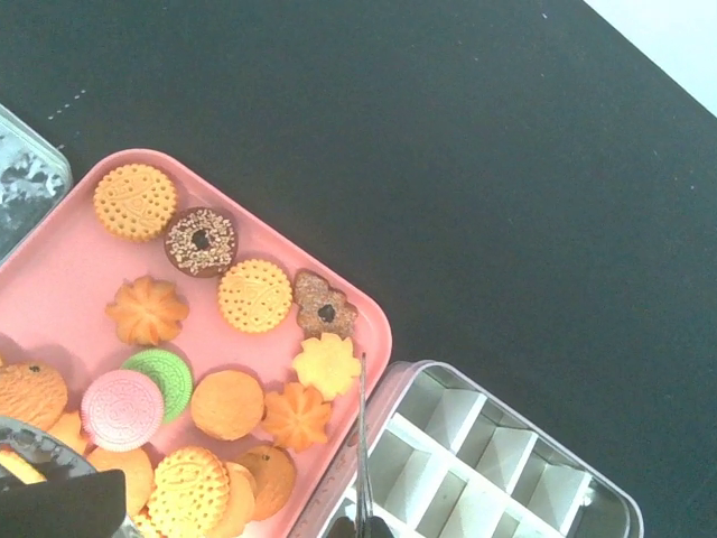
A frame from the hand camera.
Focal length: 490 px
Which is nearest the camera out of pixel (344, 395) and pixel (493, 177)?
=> pixel (344, 395)
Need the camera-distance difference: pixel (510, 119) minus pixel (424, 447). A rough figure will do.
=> about 0.12 m
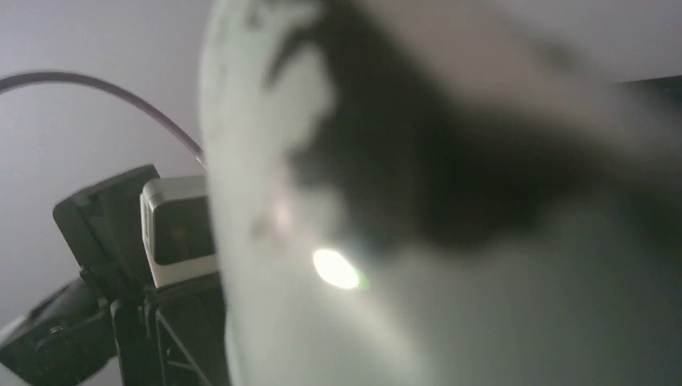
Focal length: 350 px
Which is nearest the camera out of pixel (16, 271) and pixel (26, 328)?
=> pixel (26, 328)
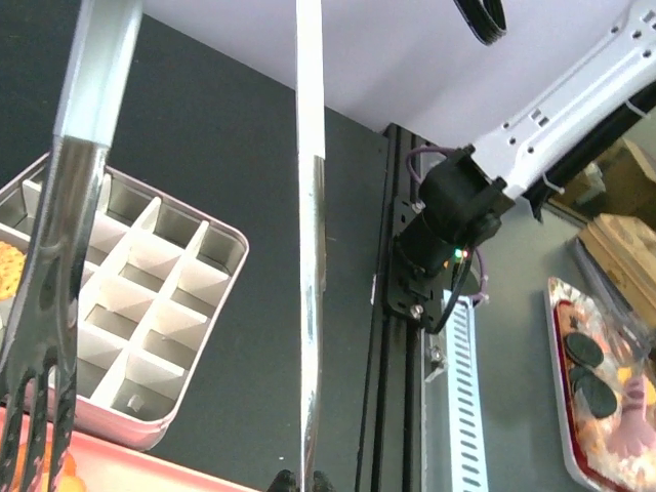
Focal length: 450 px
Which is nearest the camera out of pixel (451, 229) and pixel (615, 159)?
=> pixel (451, 229)
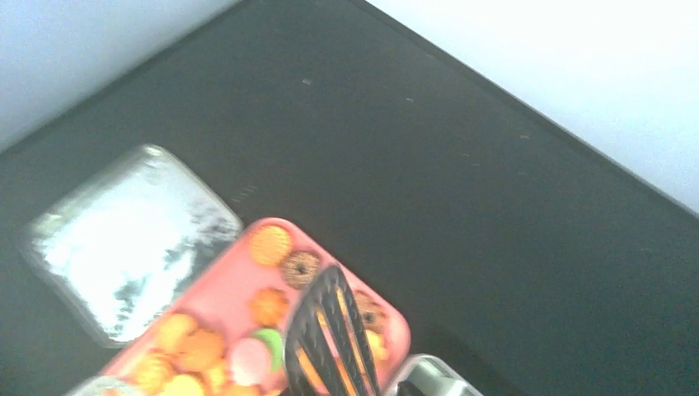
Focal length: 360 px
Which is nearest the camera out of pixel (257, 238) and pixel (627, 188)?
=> pixel (257, 238)
